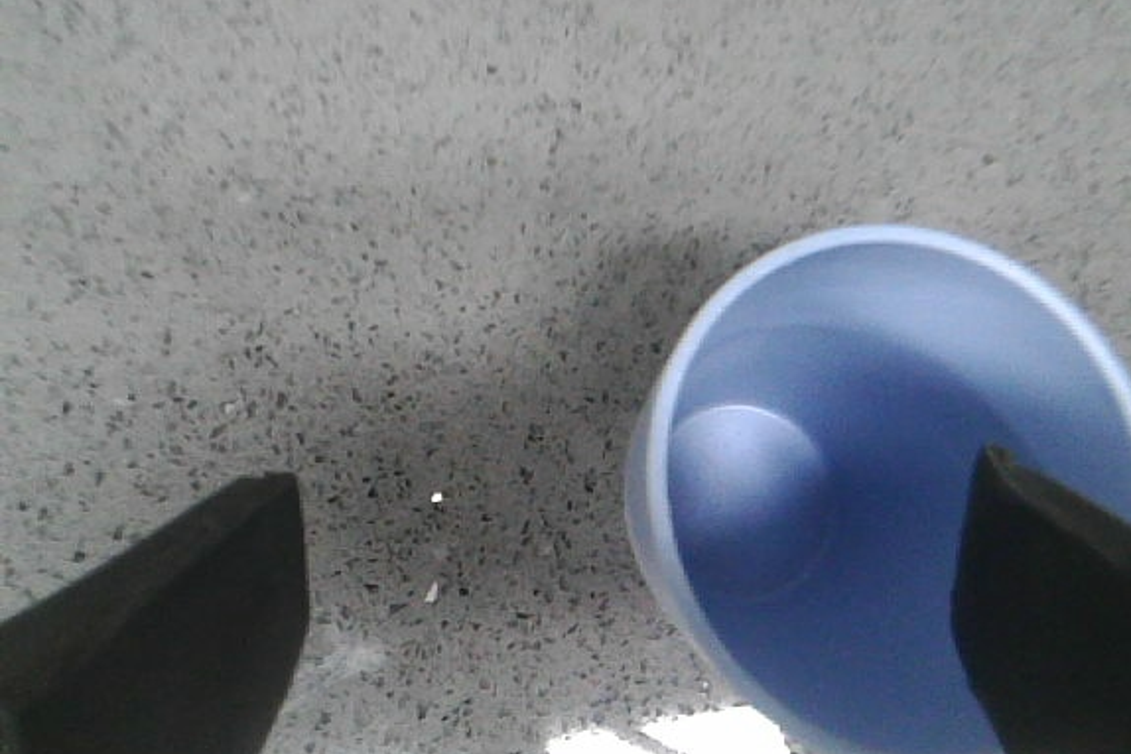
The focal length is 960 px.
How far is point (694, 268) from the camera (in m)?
0.255
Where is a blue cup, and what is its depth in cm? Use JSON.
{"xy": [824, 404], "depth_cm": 23.1}
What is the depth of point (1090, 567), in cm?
8.2
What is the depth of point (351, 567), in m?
0.227
